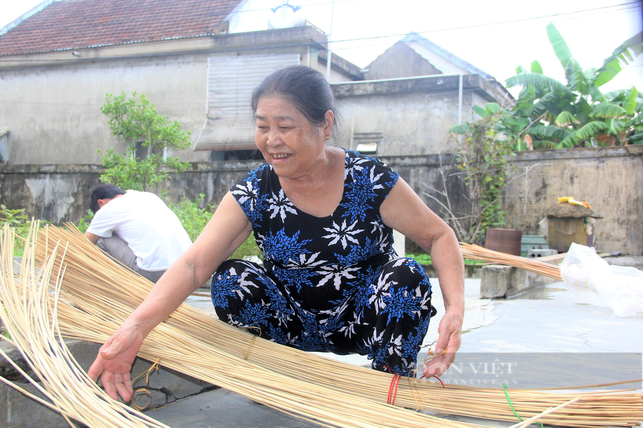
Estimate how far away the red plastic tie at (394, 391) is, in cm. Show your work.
Edges: (396, 373), (389, 404)
True size ≈ 7.8 cm
Size in pixels = sqrt((396 - 389)^2 + (404 - 373)^2) = 32 px
Focal length ≈ 500 px
Depth = focal length * true size / size in pixels = 500 * 7.8 / 32 = 121.9 cm
